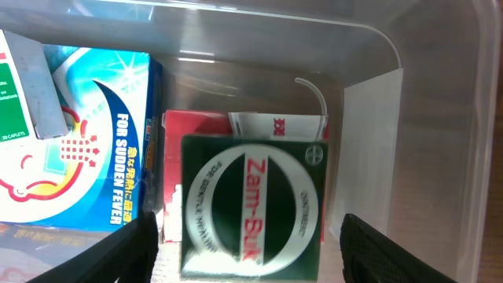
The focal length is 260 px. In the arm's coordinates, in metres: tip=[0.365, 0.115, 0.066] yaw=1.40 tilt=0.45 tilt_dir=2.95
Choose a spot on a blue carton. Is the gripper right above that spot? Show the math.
Blue carton: at (75, 178)
Spot straight below the gripper: (248, 224)
Gap right in the image ≈ -0.097 m
Gap up in the image ≈ 0.014 m
Image right, in the arm's axes = (cos(yaw), sin(yaw)) = (cos(1.40), sin(1.40)) = (0.170, 0.985)
Image up, in the arm's axes = (-sin(yaw), cos(yaw)) = (-0.985, 0.170)
Move = gap right · image right + gap up · image up = -0.097 · (0.170, 0.985) + 0.014 · (-0.985, 0.170) = (-0.030, -0.093) m
Target = tip + move = (0.365, 0.115) + (-0.030, -0.093) = (0.335, 0.022) m
Distance to move = √((-0.030)² + (-0.093)²) = 0.098 m
Lined up (within 0.02 m)? 0.098 ≥ 0.02, so no
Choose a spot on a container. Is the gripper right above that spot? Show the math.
Container: at (234, 47)
Spot straight below the gripper: (248, 224)
Gap right in the image ≈ -0.009 m
Gap up in the image ≈ 0.094 m
Image right, in the arm's axes = (cos(yaw), sin(yaw)) = (cos(1.40), sin(1.40)) = (0.170, 0.985)
Image up, in the arm's axes = (-sin(yaw), cos(yaw)) = (-0.985, 0.170)
Move = gap right · image right + gap up · image up = -0.009 · (0.170, 0.985) + 0.094 · (-0.985, 0.170) = (-0.094, 0.007) m
Target = tip + move = (0.365, 0.115) + (-0.094, 0.007) = (0.271, 0.122) m
Distance to move = √((-0.094)² + 0.007²) = 0.094 m
Lined up (within 0.02 m)? 0.094 ≥ 0.02, so no
